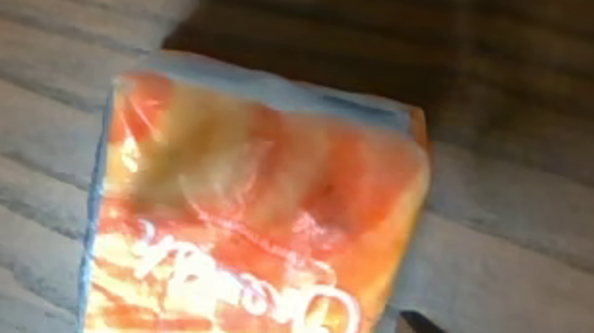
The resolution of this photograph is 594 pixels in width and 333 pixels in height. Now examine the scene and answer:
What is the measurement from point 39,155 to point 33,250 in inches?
1.00

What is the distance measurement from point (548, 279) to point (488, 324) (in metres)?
0.015

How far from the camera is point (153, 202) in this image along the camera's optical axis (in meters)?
0.101

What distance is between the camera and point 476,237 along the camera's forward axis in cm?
12.8

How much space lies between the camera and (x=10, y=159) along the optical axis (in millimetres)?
137

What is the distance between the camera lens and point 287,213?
9.9 centimetres

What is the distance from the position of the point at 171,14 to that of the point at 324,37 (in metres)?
0.030

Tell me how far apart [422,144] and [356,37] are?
2.5cm

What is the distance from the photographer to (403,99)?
120mm

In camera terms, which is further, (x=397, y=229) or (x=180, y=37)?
(x=180, y=37)

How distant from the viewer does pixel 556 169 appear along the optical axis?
4.77 inches

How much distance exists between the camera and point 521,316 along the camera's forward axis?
0.132 metres

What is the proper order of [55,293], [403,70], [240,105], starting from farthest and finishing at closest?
[55,293]
[403,70]
[240,105]

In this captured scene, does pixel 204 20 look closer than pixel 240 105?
No

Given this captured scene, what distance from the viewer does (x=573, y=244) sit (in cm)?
12.6

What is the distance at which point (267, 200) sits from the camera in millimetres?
99

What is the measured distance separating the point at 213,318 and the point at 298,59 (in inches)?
1.98

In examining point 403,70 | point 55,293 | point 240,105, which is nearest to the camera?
point 240,105

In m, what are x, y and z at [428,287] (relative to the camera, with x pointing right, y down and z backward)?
(0.026, 0.024, -0.133)

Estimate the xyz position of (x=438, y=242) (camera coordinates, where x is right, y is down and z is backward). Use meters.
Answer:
(0.027, 0.015, -0.129)

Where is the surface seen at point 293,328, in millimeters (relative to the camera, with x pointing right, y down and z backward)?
(-1, 26, -104)

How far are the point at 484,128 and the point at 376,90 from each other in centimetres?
2.0
